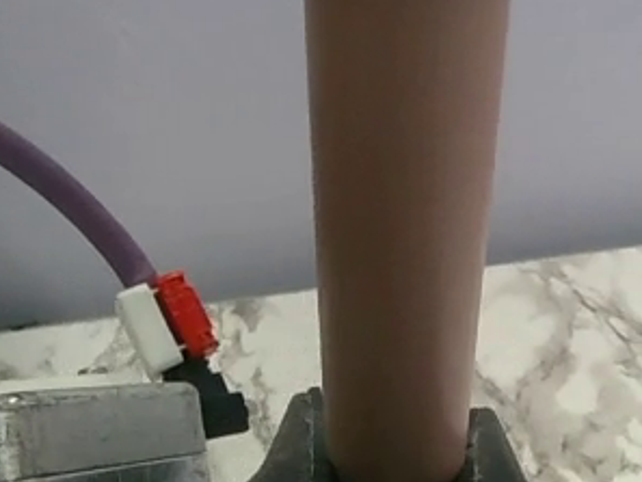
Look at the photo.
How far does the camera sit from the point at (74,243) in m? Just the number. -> 0.692
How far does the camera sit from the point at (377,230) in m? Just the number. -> 0.086
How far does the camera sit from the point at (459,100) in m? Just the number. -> 0.079
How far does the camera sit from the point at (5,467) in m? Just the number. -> 0.135
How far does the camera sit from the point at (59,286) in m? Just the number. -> 0.710
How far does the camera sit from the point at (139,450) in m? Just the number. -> 0.151
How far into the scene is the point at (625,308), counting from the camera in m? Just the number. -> 0.656
